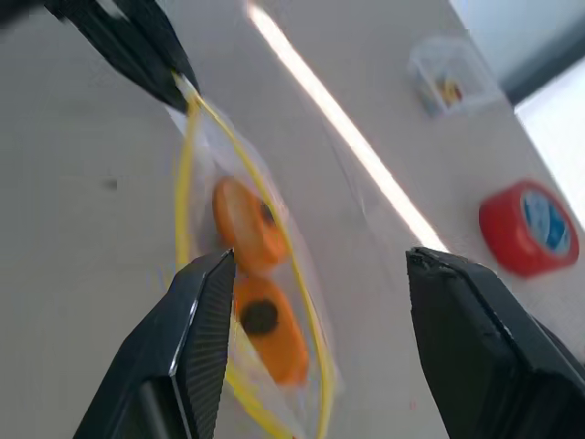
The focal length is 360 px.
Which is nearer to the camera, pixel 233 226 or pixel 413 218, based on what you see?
pixel 233 226

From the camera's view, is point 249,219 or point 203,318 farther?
point 249,219

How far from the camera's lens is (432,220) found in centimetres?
39.7

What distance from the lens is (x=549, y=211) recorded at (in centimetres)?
43.0

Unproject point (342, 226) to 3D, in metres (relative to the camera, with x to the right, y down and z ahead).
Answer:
(0.052, 0.006, 0.334)

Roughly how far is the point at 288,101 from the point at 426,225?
7.76 inches

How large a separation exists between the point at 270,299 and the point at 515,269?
1.078 feet

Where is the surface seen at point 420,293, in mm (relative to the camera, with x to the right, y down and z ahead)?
(35, 19, 92)

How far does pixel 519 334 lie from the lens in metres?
0.061

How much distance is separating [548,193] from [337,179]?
28.9 cm

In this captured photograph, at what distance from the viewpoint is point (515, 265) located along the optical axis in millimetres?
410

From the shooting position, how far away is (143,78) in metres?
0.169

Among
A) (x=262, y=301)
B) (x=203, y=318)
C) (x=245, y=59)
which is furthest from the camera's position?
(x=245, y=59)

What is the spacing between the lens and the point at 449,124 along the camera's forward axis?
1.594 ft

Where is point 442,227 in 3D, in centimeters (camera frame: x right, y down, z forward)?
(17.4, 0.9, 40.0)

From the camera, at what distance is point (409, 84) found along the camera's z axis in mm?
484

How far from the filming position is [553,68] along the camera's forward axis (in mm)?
753

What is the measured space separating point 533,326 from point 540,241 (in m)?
0.407

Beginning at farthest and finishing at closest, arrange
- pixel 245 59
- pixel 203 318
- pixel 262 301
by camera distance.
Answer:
1. pixel 245 59
2. pixel 262 301
3. pixel 203 318

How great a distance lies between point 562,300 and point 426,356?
1.572 feet

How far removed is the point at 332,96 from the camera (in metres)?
0.403

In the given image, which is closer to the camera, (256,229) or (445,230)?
(256,229)

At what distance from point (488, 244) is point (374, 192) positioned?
6.49 inches
